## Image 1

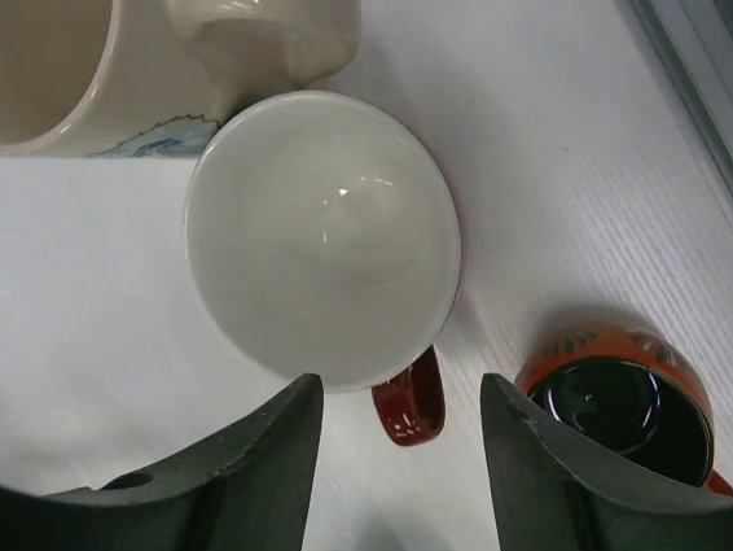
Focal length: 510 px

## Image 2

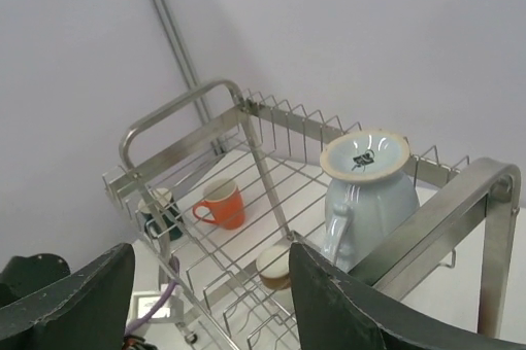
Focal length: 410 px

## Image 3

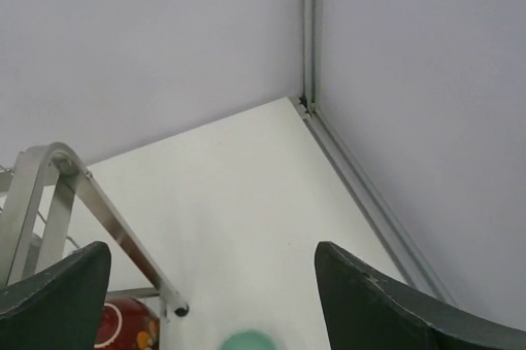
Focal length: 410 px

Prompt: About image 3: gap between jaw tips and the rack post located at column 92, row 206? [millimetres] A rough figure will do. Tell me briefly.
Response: 256 millimeters.

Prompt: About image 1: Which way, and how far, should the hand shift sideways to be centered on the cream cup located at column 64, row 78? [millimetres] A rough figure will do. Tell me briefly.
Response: Roughly 116 millimeters left.

